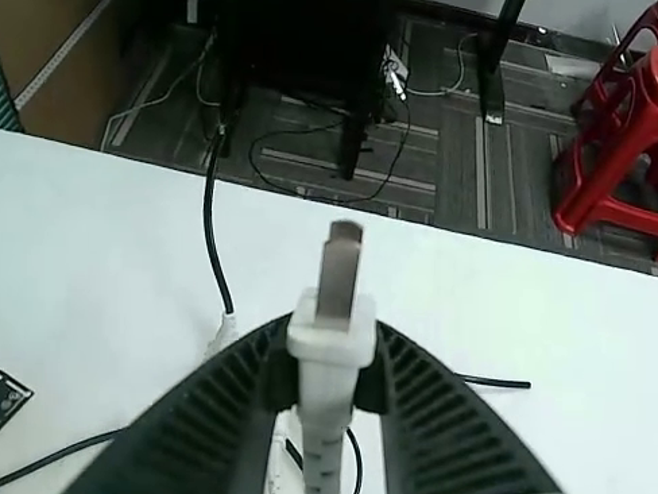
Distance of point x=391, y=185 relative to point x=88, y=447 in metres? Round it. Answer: ~1.3m
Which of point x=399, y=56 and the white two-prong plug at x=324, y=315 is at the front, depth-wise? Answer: The white two-prong plug at x=324, y=315 is nearer the lens.
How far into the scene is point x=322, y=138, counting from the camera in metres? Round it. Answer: It's 1.7m away.
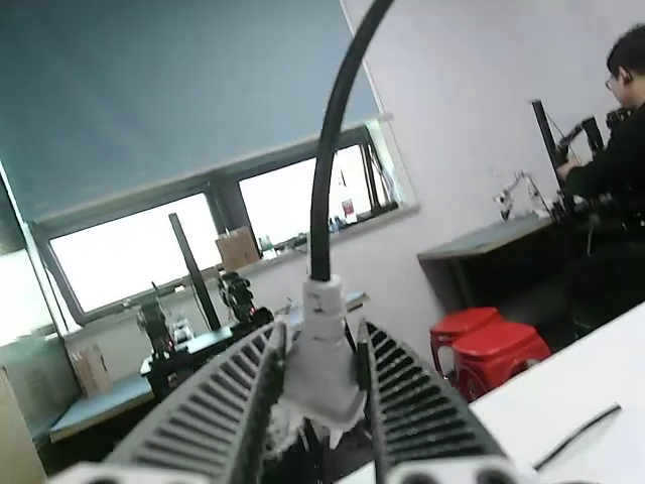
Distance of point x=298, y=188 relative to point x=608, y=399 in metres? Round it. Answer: ~1.6m
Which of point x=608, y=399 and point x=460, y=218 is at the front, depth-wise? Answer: Point x=608, y=399 is nearer the lens.
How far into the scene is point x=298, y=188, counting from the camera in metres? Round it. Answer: It's 1.9m away.
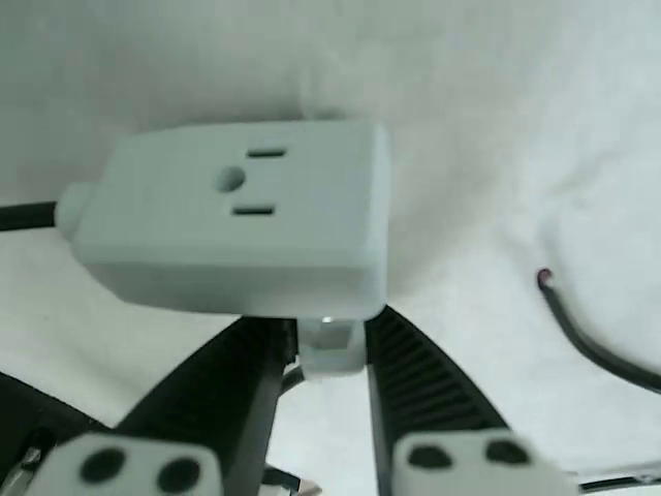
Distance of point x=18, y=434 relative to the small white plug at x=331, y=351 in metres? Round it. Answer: ~0.2m
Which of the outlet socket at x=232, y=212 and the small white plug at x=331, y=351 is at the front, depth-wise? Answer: The outlet socket is nearer the lens.
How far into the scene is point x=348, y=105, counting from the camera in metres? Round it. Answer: It's 0.1m away.
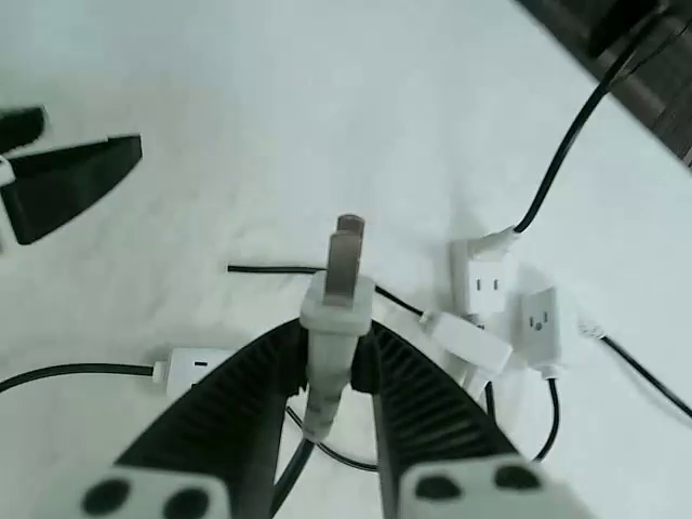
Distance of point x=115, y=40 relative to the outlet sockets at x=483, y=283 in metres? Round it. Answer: ~0.3m
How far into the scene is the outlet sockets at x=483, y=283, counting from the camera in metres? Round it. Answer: It's 0.3m away.
